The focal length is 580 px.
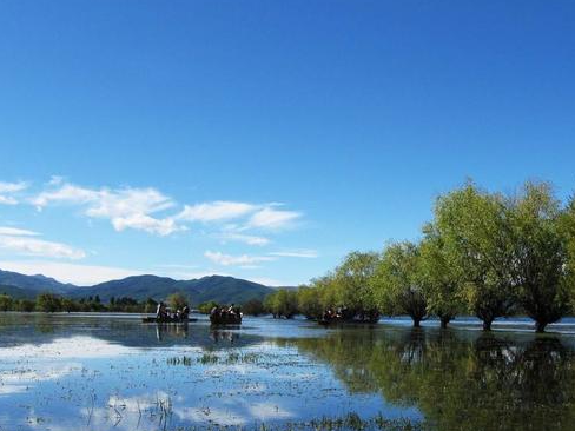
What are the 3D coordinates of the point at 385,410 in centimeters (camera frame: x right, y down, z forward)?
(329, 651, 1918)

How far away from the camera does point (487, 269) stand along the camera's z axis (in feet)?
222

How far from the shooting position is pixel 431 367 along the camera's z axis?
103 feet

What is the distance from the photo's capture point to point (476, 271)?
223 feet

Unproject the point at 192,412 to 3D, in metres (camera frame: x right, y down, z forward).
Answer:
(-3.10, 6.47, 18.94)

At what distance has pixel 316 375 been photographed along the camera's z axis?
2886cm

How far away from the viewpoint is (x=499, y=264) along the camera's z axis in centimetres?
6627

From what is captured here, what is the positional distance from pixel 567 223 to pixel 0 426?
49.8 m

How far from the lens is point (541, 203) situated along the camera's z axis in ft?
225

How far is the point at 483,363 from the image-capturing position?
3436cm

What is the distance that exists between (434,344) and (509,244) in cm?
2084

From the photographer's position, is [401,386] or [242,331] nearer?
[401,386]

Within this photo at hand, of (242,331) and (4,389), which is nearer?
(4,389)

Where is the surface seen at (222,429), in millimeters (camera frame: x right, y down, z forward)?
(-1866, 6116, 16503)

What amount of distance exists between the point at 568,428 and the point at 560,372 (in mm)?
14764

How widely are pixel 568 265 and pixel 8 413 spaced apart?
48.9 m

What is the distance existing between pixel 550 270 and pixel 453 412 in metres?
51.2

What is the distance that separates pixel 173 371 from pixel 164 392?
6901 mm

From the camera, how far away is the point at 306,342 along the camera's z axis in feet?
179

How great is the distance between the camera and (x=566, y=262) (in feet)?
198

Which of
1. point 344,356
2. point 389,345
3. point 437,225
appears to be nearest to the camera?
point 344,356

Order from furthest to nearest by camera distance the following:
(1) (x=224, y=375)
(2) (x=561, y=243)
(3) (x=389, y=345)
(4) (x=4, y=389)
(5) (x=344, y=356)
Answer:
(2) (x=561, y=243) > (3) (x=389, y=345) > (5) (x=344, y=356) > (1) (x=224, y=375) > (4) (x=4, y=389)

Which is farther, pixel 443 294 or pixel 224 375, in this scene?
pixel 443 294
